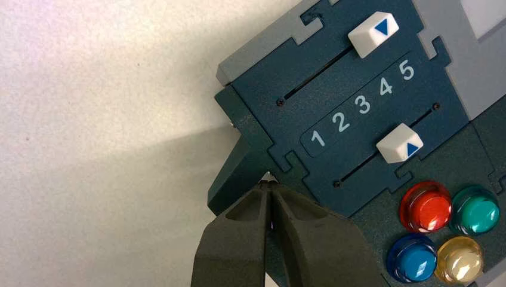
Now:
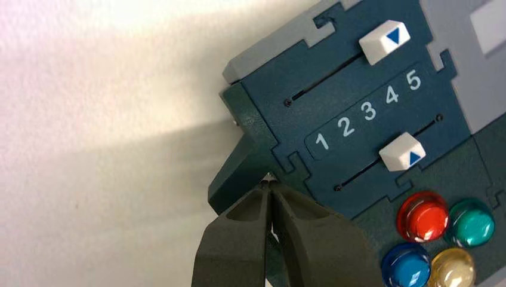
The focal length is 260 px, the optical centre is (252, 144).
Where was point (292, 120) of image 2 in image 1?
moved
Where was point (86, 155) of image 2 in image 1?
[35, 84]
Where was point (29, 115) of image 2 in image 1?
out of view
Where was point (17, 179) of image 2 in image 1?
out of view
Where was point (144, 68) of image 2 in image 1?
out of view
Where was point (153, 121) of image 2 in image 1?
[105, 44]
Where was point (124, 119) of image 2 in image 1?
[73, 43]
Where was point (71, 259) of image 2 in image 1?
[27, 199]
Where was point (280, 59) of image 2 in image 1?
moved
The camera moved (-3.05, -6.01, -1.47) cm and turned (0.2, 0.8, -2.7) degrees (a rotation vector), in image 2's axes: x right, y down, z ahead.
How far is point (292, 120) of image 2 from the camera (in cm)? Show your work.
Same point in image 1: it moved, so can't triangulate
Depth ≈ 13.1 cm
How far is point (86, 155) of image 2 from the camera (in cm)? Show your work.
Same point in image 1: (35, 84)
Lens distortion: small
Corrected for the turn = (35, 84) rotated by (-0.2, -0.8, 2.7) degrees = (32, 74)
Disparity in y = 74 - 155 = -81 px
Pixels from centre = 74 - 144 = -70 px
Depth = (focal length * move down - pixels from centre * move ahead) / disparity = (260 * (-6.01) - (-70) * (-1.47)) / (-81) = (-1562.6 - 102.9) / (-81) = -1665.5 / (-81) = 20.6 cm
